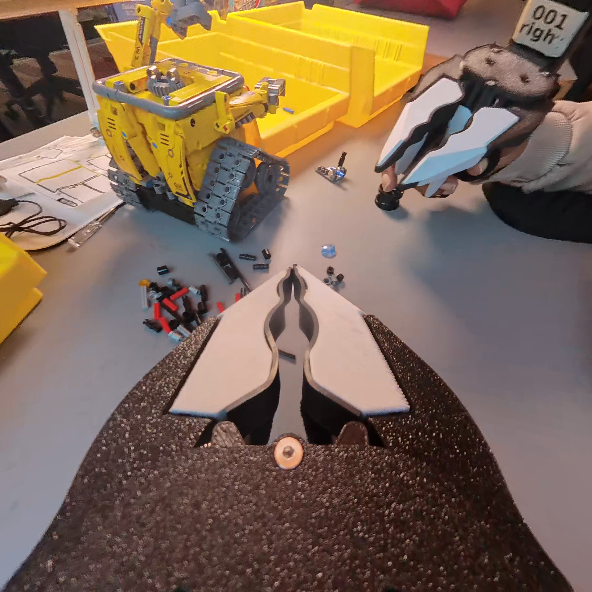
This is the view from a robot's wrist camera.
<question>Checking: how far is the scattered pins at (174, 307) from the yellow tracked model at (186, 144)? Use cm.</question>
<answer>Close to 13.0 centimeters.</answer>
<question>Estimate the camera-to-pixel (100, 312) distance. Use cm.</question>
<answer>Looks like 21.1 centimeters.</answer>
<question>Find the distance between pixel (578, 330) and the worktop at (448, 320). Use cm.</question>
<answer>Around 11.7 centimeters, point to point.</answer>
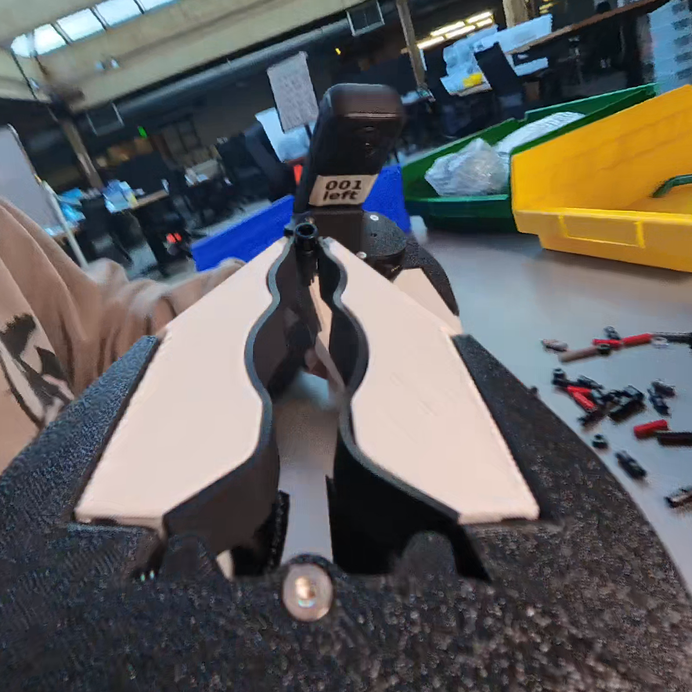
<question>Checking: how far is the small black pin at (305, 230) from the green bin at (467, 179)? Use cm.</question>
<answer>Close to 50.7 centimeters.</answer>
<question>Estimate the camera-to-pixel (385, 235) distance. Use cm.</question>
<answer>Looks like 29.2 centimeters.</answer>
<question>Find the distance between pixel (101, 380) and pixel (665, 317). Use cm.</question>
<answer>Around 36.2 centimeters, point to point.</answer>
